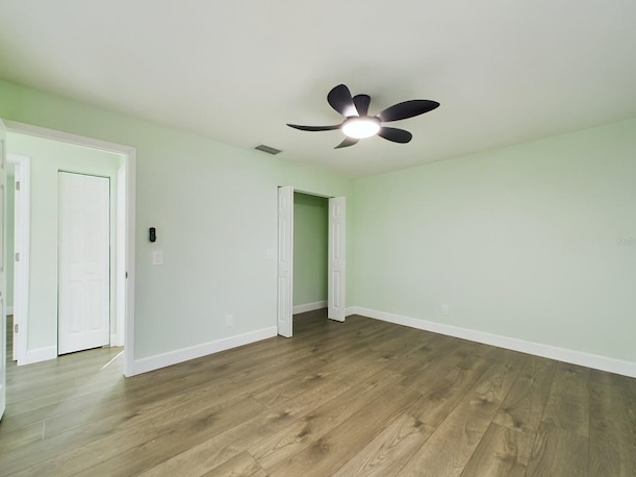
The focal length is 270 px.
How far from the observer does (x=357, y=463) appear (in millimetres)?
1550

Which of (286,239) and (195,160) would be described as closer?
(195,160)

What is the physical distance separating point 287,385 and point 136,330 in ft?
5.19

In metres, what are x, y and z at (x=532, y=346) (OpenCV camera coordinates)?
(2.53, 1.27, 3.11)

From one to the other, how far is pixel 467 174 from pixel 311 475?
375cm

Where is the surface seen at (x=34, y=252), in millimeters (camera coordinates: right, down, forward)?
(-2996, 151, 2927)

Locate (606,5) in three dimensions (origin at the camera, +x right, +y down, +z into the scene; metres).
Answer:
(1.50, -1.21, 1.39)

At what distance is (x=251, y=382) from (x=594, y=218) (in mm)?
3869

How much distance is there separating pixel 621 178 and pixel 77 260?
5.96 metres

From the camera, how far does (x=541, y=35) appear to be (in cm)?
159

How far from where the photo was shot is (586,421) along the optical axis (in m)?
1.91

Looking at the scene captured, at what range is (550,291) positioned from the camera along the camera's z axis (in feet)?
9.92

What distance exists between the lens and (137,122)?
2729 mm

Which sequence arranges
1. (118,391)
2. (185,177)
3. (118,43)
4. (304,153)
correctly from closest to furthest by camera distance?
(118,43), (118,391), (185,177), (304,153)

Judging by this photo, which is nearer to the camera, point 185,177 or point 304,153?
point 185,177

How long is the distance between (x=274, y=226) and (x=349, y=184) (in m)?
1.86

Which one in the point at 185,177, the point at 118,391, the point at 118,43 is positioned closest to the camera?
the point at 118,43

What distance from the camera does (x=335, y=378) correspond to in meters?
2.55

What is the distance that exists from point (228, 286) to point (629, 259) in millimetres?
4276

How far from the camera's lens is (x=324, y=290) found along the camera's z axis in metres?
5.60

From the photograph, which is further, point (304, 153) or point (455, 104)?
point (304, 153)

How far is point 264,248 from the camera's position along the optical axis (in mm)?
3715

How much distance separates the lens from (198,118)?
2.69 metres
